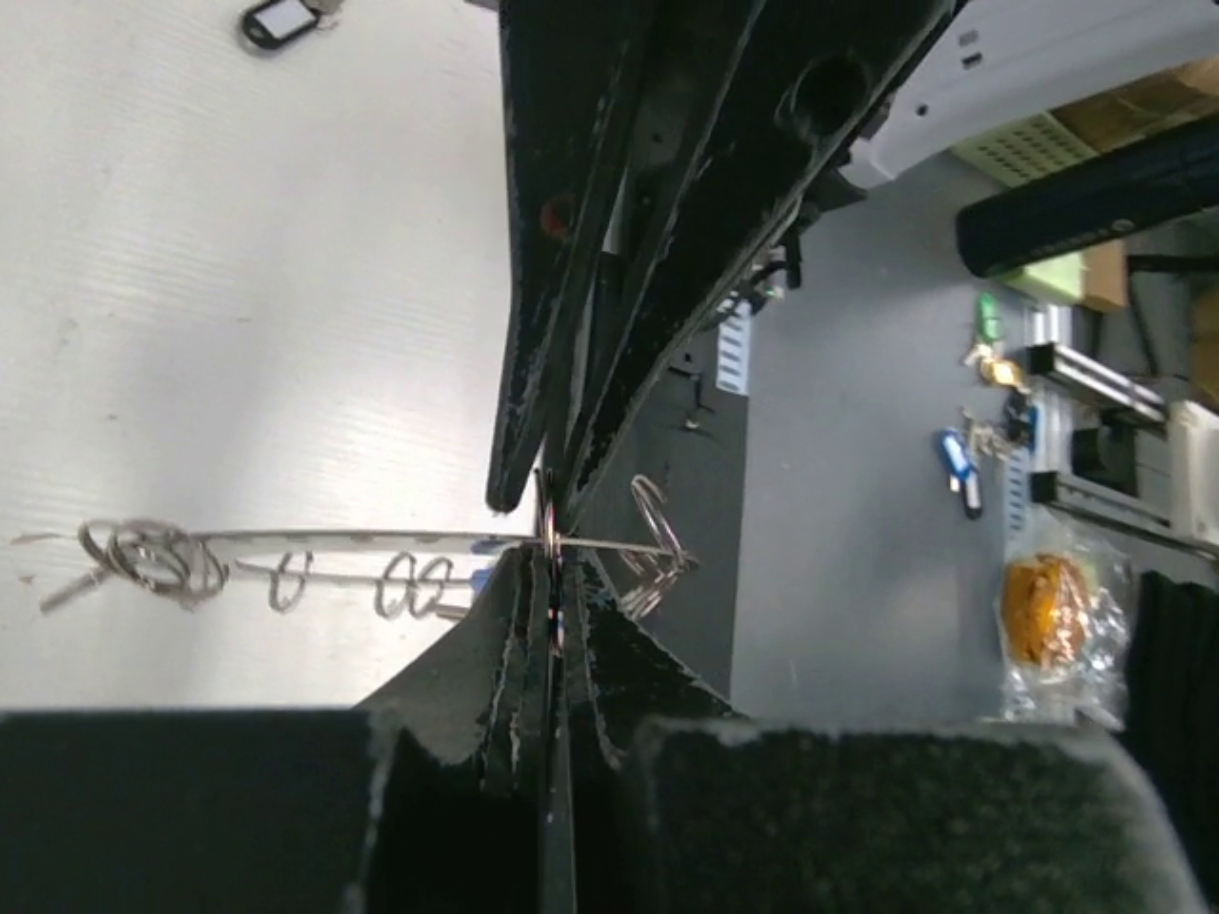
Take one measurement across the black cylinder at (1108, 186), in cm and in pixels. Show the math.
Actual size ≈ 6.5 cm
Edge pixels: (1100, 157), (1123, 235)
Size in pixels = √((1123 - 1100)² + (235 - 157)²) = 81 px
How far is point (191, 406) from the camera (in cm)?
36.7
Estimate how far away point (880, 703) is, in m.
0.613
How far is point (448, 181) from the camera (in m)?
0.453
